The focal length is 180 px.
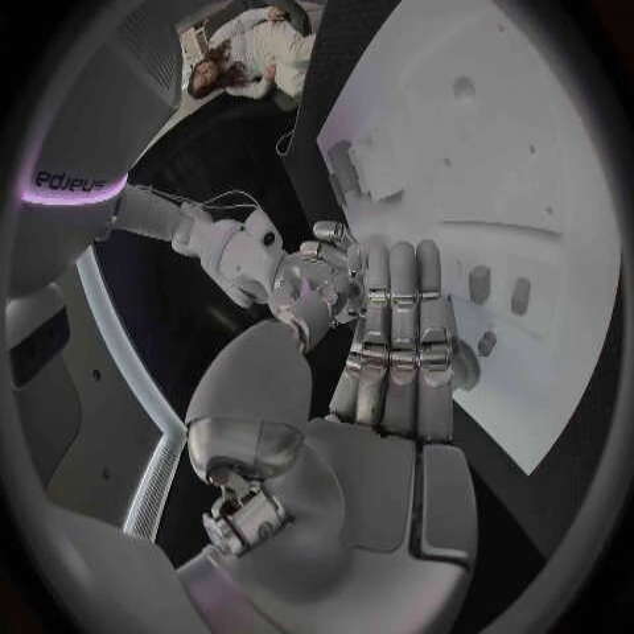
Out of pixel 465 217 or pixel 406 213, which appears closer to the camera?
pixel 465 217

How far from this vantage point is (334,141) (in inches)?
8.93

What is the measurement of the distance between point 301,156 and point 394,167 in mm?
327

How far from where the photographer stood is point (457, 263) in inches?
5.38

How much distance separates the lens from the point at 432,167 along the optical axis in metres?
0.11

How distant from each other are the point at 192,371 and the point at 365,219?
1.51 metres

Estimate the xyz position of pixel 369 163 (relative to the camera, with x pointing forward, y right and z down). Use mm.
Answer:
(172, 58, -143)

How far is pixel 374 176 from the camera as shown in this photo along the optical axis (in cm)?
17.6

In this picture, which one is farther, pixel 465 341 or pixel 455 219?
pixel 465 341

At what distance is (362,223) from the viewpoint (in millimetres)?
283

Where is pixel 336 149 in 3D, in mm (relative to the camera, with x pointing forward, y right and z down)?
(199, 23, -180)

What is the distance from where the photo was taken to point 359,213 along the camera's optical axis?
0.904 feet

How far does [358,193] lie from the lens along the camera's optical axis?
250mm

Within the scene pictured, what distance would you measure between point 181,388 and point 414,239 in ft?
5.85

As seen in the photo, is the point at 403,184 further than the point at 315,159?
No

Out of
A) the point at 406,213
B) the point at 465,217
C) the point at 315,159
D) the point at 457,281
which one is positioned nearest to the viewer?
the point at 465,217

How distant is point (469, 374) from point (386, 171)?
0.21m

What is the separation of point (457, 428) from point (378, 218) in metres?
0.32

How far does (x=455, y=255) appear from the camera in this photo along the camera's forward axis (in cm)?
13.6

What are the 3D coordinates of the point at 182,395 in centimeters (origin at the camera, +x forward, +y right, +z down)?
(127.6, -122.5, 56.3)

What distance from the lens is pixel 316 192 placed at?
0.42 meters

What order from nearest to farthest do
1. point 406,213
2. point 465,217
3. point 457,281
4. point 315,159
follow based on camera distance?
point 465,217, point 457,281, point 406,213, point 315,159

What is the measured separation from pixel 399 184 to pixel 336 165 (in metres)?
0.09
